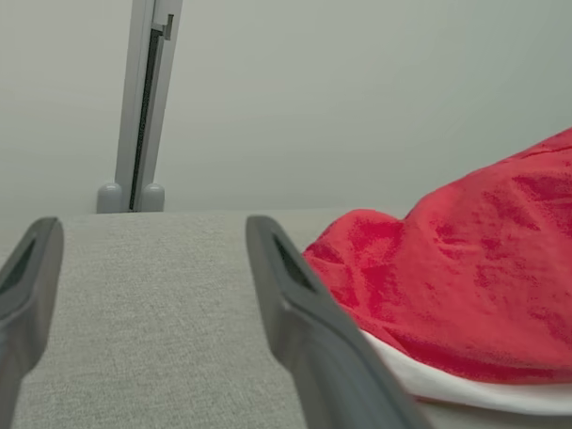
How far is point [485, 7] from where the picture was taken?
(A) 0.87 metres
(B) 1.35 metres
A
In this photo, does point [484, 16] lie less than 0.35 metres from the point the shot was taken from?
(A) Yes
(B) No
B
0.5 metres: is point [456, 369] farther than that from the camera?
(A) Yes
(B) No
B
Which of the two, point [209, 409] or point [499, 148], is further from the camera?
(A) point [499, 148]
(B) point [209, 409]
A
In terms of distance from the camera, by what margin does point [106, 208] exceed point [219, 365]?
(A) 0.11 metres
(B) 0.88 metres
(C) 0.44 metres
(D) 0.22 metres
C
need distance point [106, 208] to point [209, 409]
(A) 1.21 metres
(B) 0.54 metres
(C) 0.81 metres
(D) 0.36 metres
B
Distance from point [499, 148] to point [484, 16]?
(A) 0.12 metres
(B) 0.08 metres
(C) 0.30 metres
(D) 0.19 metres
C
